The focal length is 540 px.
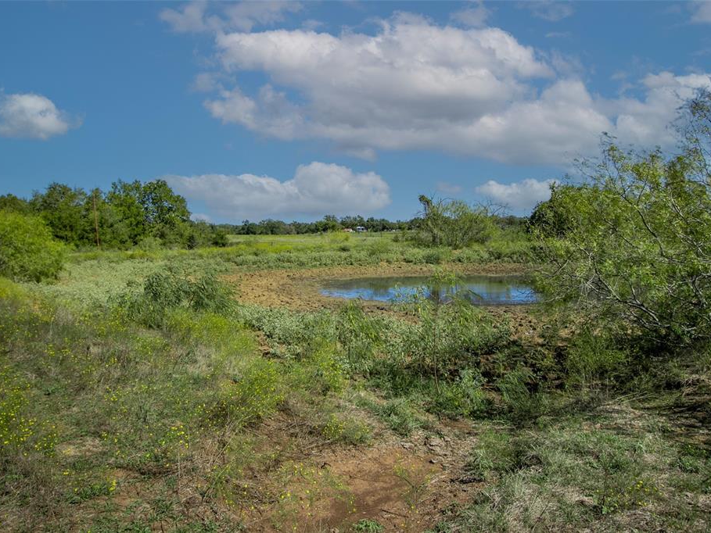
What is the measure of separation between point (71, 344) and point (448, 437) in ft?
19.3

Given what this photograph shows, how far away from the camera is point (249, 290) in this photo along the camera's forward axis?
22921 mm

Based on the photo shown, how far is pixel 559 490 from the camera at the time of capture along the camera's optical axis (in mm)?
4993

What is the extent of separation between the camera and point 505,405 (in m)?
8.21

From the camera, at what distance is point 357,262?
37.4 meters

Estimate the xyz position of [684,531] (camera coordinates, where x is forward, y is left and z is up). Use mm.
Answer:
(4346, -2697, -2174)

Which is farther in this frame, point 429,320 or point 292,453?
point 429,320

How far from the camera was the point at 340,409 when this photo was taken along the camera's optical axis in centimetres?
755

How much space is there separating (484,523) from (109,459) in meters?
3.69

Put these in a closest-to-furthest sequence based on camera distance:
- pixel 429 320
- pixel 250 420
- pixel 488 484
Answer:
1. pixel 488 484
2. pixel 250 420
3. pixel 429 320

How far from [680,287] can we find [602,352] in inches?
61.6

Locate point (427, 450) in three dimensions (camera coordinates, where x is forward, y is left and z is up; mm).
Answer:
(6598, -888, -2272)

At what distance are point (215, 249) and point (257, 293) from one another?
2389 centimetres

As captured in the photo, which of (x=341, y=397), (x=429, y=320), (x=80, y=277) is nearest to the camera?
(x=341, y=397)

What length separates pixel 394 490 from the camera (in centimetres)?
565

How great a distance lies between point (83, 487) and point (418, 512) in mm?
3123

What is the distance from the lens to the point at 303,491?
5.44 m

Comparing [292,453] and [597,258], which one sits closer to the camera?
[292,453]

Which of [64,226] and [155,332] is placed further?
[64,226]

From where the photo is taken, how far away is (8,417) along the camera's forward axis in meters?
5.70

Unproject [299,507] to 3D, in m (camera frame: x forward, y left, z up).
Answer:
(5.15, 0.53, -2.31)

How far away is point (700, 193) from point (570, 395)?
141 inches

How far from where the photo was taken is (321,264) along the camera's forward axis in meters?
36.9
